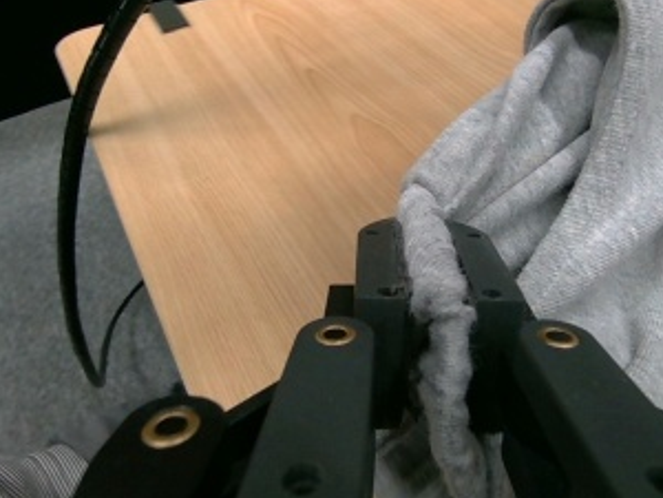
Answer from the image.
1. The cloth @ (575, 147) — depth? (Unit: centimetres) A rough figure will do. Just the number.
14
2. How far does the point at (32, 138) lie from the point of view of this shot? (Unit: centimetres) A rough figure will do. Just the number.
125
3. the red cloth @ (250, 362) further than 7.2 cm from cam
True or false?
Can't see any red cloth.
4. Which is further off, the point at (25, 67) or the point at (549, 193)?
point at (25, 67)
